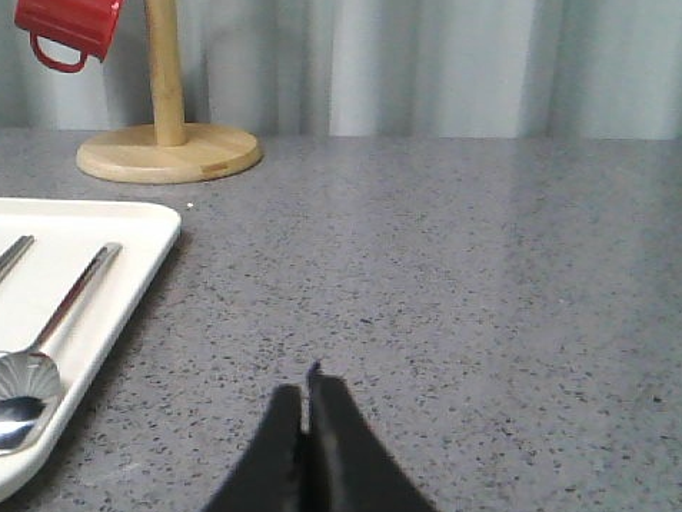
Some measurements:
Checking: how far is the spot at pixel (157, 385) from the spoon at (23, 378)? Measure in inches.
It's about 2.0 in.
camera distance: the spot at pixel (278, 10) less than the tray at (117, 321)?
No
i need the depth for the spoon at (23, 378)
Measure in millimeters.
266 mm.
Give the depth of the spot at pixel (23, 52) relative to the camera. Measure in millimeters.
It's 650 mm away.
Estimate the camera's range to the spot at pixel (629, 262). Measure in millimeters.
414 mm.
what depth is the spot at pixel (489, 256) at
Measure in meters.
It's about 0.417 m away.
